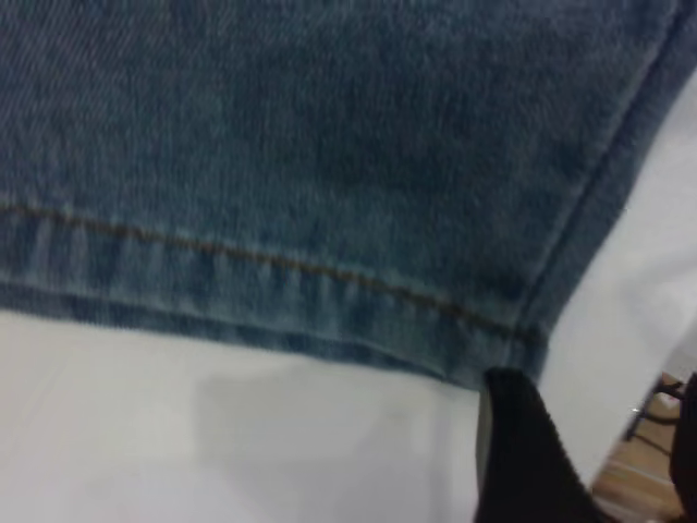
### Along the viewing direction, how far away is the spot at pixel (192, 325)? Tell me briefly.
About 146mm.

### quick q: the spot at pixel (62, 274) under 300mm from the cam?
yes

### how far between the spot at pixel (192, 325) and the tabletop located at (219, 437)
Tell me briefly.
30mm

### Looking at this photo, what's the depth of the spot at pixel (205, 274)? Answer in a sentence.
I'd say 142mm.

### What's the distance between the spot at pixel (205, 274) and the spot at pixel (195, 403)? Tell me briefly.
Roughly 34mm.

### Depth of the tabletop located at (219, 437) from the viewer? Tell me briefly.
Approximately 157mm.

